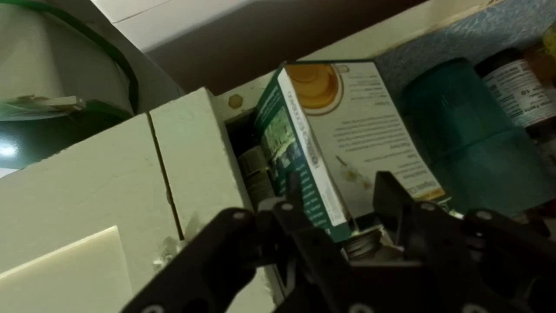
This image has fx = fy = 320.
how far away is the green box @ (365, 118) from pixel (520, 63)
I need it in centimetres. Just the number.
22.6

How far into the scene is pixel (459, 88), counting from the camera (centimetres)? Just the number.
28.4

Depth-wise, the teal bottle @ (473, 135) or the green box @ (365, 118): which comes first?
green box

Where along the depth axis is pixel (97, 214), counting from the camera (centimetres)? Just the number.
22.6

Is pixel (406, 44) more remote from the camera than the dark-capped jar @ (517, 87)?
No

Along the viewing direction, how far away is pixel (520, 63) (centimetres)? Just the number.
31.5

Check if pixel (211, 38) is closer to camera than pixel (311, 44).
Yes

